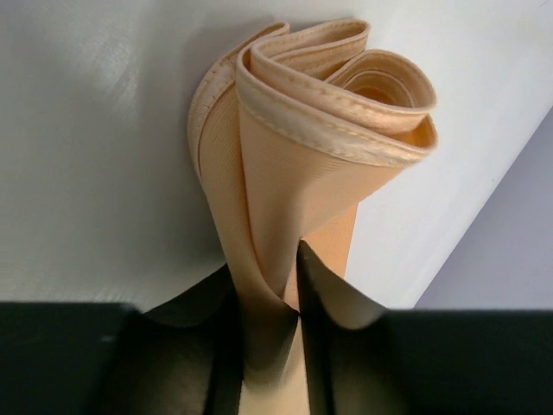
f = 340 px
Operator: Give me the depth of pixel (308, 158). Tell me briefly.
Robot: Relative to the camera, pixel (308, 158) sits at a depth of 9.6 cm.
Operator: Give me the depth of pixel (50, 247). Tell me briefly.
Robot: Relative to the camera, pixel (50, 247) sits at a depth of 8.5 cm.
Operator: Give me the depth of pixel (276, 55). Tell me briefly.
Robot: Relative to the camera, pixel (276, 55) sits at a depth of 10.1 cm.
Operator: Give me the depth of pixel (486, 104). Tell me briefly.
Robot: Relative to the camera, pixel (486, 104) sits at a depth of 28.4 cm.
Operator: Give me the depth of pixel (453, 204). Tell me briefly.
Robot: Relative to the camera, pixel (453, 204) sits at a depth of 39.2 cm.
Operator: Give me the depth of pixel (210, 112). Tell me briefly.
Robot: Relative to the camera, pixel (210, 112) sits at a depth of 9.2 cm.
